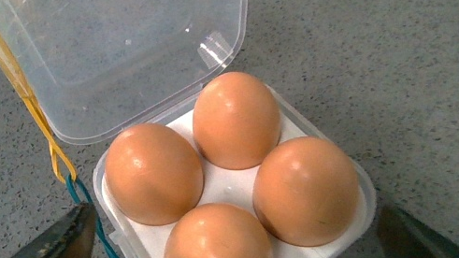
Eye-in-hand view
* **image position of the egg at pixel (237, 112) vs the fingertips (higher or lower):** Higher.
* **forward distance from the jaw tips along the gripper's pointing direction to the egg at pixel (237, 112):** 3 inches.
